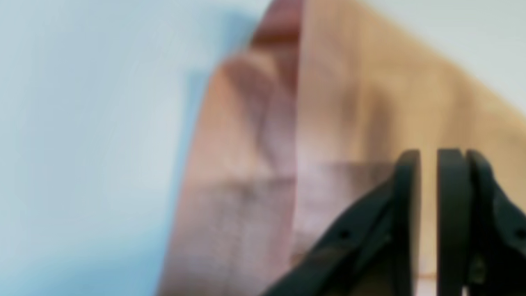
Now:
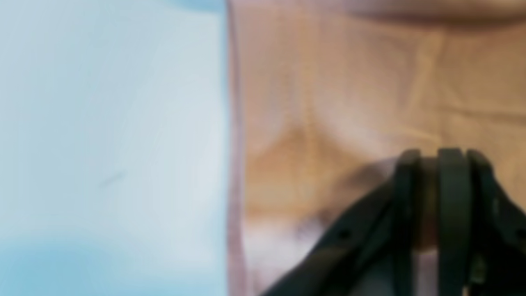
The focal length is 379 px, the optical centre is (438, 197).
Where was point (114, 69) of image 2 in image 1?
out of view
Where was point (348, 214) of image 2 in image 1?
on the gripper
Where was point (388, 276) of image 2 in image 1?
on the gripper
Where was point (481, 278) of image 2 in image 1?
on the gripper
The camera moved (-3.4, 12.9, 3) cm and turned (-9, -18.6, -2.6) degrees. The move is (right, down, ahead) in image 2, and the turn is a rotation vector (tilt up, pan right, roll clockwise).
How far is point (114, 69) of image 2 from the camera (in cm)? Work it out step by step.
Match in image 1: out of view, so can't triangulate
Estimated depth ≈ 12.6 cm
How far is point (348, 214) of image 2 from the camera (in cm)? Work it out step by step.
Match in image 1: it moves with the camera, so can't triangulate
Estimated depth ≈ 9.4 cm
